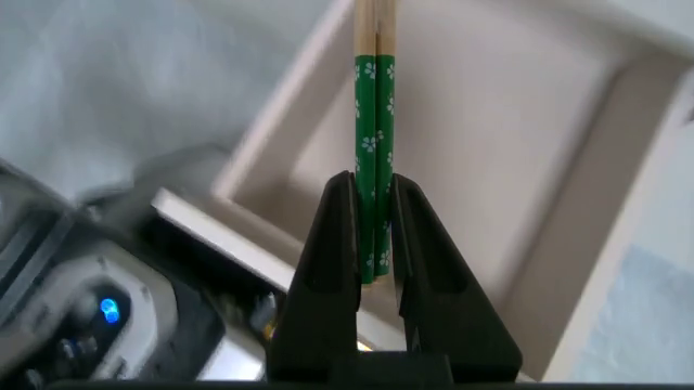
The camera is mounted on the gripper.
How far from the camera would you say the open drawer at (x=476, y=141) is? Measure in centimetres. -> 47.9 centimetres
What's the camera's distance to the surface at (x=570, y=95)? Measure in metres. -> 0.450 metres
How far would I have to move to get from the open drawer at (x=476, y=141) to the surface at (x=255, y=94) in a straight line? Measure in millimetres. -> 591 millimetres
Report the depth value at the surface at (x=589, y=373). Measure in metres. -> 0.750 metres
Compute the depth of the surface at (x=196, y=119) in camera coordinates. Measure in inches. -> 34.6 inches
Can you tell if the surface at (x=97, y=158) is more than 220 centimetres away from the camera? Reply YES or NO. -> NO
